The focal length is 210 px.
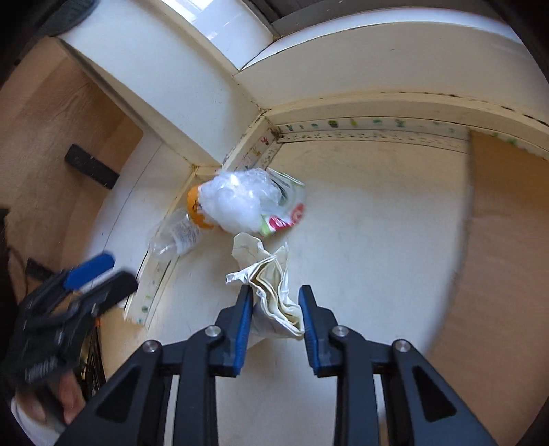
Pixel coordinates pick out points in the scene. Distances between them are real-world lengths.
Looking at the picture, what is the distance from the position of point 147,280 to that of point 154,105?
0.245 meters

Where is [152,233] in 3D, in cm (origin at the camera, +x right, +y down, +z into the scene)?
(-18.5, -0.3, 27.9)

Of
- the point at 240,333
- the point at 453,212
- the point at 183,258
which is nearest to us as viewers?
the point at 240,333

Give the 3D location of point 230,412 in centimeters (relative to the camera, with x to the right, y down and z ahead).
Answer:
(-4.2, 16.5, 14.0)

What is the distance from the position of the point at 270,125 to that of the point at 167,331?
31.5cm

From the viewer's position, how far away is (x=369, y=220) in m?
0.152

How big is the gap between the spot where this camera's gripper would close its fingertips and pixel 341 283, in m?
0.050

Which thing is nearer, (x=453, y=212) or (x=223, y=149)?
(x=453, y=212)

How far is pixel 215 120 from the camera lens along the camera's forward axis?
8.64 inches

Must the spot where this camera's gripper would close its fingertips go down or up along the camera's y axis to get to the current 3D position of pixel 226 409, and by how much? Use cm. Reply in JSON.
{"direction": "down", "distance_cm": 12.8}

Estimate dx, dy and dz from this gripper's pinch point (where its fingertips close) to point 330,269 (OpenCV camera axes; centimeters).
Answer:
(4.1, -1.1, 2.5)

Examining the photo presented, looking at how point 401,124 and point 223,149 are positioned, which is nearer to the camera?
point 401,124

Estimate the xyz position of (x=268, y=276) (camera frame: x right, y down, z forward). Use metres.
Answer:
(-0.004, 0.024, 0.123)

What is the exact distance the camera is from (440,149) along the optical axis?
133mm

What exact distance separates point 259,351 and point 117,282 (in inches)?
4.79

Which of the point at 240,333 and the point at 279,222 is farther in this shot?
the point at 279,222

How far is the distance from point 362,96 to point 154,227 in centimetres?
31.8

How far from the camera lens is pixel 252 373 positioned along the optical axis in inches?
5.91

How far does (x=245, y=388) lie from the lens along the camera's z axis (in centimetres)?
14.6

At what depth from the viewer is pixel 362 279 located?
5.40 inches

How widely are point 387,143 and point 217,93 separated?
0.660 ft

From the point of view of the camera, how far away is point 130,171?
0.229m

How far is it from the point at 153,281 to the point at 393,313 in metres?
0.314

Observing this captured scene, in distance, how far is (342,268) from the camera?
0.491 feet

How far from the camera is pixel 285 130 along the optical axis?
260mm

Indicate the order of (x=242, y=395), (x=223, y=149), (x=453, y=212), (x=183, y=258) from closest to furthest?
(x=453, y=212)
(x=242, y=395)
(x=223, y=149)
(x=183, y=258)

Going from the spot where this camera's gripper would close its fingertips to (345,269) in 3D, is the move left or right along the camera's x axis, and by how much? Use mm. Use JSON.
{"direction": "right", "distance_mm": 50}
